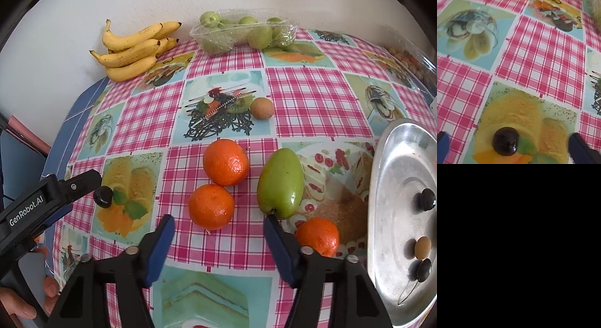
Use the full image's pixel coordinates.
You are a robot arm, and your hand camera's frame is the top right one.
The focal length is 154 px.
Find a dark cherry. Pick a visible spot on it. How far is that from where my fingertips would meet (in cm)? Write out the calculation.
Where the fingertips would meet: pixel (507, 129), depth ~ 13.1 cm
Dark cherry: pixel (505, 141), depth ~ 13.1 cm
Forward = object depth - fingertip depth = 13.1 - 13.1 = 0.0 cm
Right of the fingertips ~ -0.2 cm
Down from the fingertips ~ 1.2 cm
Distance = sqrt(forward**2 + right**2 + down**2) = sqrt(0.0**2 + (-0.2)**2 + 1.2**2) = 1.2 cm
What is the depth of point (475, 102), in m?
0.16
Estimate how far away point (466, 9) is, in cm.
21.7
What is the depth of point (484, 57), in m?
0.19
